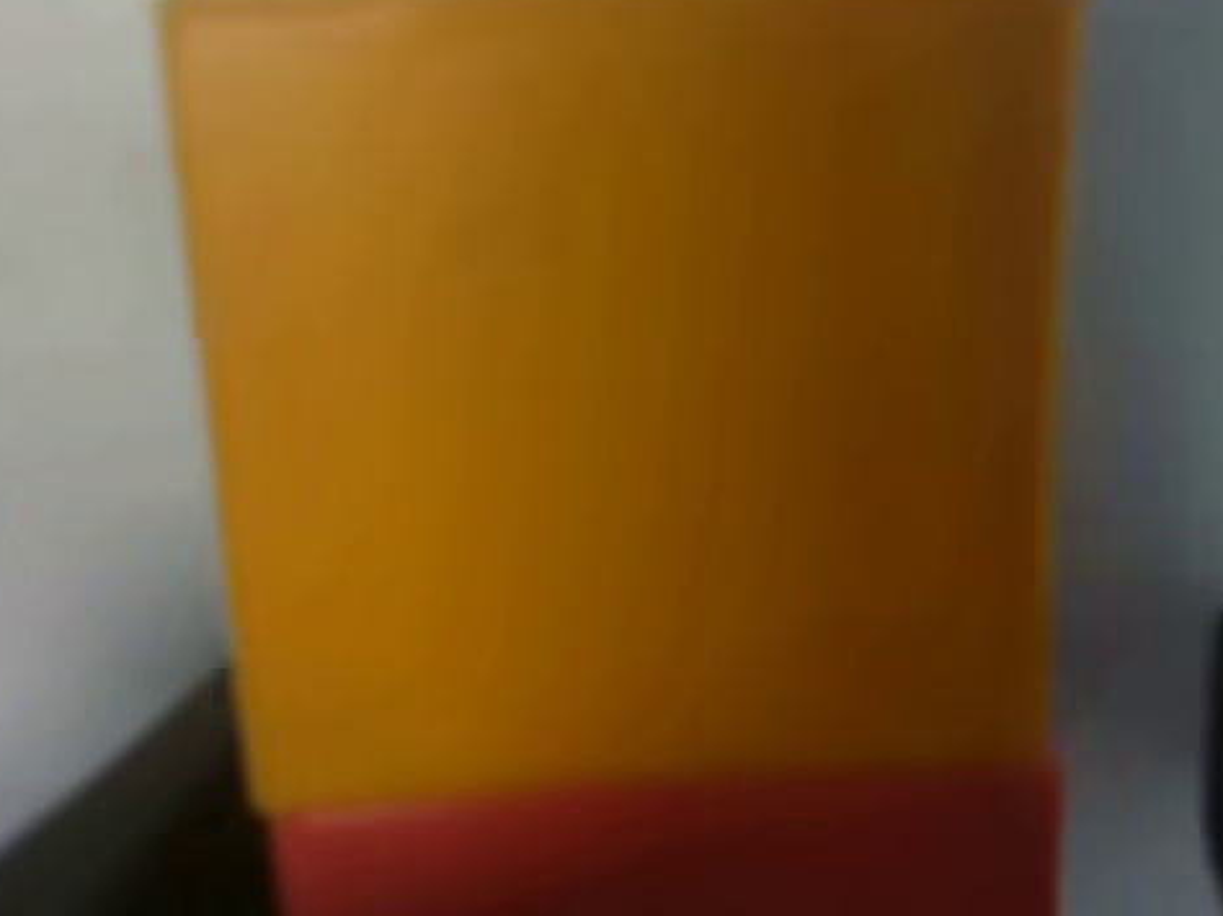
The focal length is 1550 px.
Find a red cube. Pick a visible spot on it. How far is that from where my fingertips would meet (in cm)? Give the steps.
Where the fingertips would meet: pixel (759, 705), depth ≈ 12.0 cm
Red cube: pixel (664, 837), depth ≈ 8.1 cm
Forward = object depth − fingertip depth = 8.1 − 12.0 = -3.9 cm
Right of the fingertips ≈ -0.6 cm
Down from the fingertips ≈ -0.3 cm
Total distance = √(forward² + right² + down²) = √((-3.9)² + (-0.6)² + (-0.3)²) = 4.0 cm
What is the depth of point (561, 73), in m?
0.068
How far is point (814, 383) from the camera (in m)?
0.074
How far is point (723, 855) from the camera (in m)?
0.082
